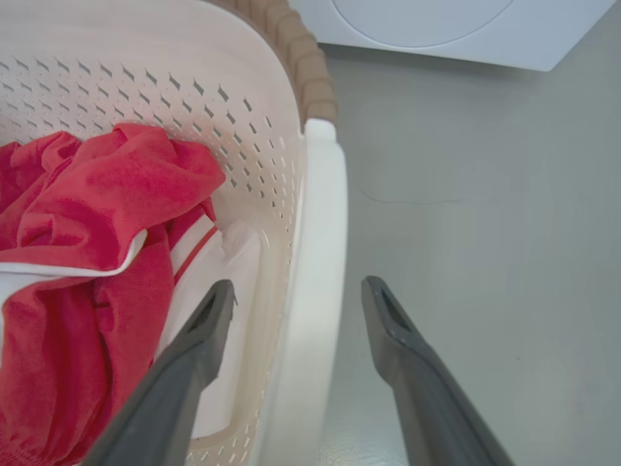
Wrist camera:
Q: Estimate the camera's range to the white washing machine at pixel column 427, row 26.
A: 17.9 centimeters
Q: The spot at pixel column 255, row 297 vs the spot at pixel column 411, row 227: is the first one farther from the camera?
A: No
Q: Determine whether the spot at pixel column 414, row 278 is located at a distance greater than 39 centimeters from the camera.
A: No
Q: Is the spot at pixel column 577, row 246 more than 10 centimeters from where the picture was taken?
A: Yes
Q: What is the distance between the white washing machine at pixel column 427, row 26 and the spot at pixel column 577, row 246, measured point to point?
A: 18.2 centimeters
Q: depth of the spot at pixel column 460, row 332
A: 22.0 centimeters
